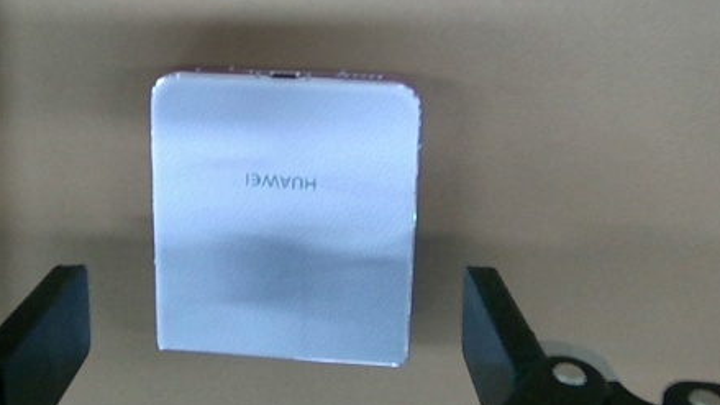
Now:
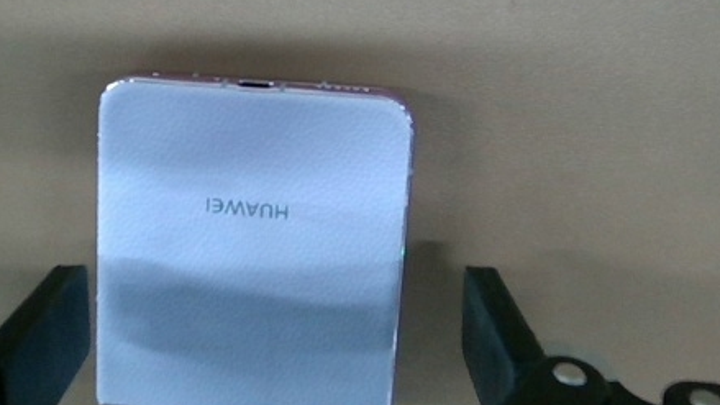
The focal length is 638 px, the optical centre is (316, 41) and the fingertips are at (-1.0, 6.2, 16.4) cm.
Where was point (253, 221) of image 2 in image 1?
[286, 192]
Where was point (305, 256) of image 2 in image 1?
[332, 220]
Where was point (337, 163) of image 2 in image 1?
[356, 140]
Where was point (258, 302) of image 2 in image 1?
[292, 260]
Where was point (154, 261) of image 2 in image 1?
[203, 228]
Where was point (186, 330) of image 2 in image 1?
[231, 285]
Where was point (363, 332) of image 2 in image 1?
[382, 283]
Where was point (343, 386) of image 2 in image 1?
[367, 329]
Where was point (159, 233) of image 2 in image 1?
[207, 204]
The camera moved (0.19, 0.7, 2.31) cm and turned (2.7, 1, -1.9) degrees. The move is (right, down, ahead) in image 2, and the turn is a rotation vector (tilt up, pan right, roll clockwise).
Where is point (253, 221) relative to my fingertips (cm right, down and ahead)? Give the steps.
In image 1: (286, 192)
Lens distortion: small
With the camera's turn undone = (286, 192) rotated by (-2.7, -1, 1.9) degrees = (269, 223)
Shift in x = 269 - 253 = 16 px
Pixels from centre = 269 - 316 = -47 px
Depth = (focal length * move right - pixels from centre * move ahead) / shift = (638 * 0.19 - (-47) * 2.31) / 16 = (121.22 - (-108.57)) / 16 = 229.79 / 16 = 14.4 cm
Right of the camera = (x - centre x) * depth / focal length = (253 - 316) * 14.4 / 638 = -1.4 cm
Down from the camera = (y - centre y) * depth / focal length = (221 - 41) * 14.4 / 638 = 4.1 cm
From the fingertips = (right, down, depth) - fingertips = (-1.4, 4.1, 14.4) - (-1.0, 6.2, 16.4) = (-0.4, -2.1, -2.0) cm
Between the fingers? no
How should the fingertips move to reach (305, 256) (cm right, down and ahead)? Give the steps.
In image 1: (332, 220)
Lens distortion: small
With the camera's turn undone = (332, 220) rotated by (-2.7, -1, 1.9) degrees = (314, 253)
Shift in x = 314 - 305 = 9 px, too small to triangulate
Depth by eye ≈ 15.0 cm
Right of the camera = (x - centre x) * depth / focal length = (305 - 316) * 15.0 / 638 = -0.3 cm
Down from the camera = (y - centre y) * depth / focal length = (256 - 41) * 15.0 / 638 = 5.1 cm
From the fingertips = (right, down, depth) - fingertips = (-0.3, 5.1, 15.0) - (-1.0, 6.2, 16.4) = (0.7, -1.1, -1.4) cm
Between the fingers? maybe
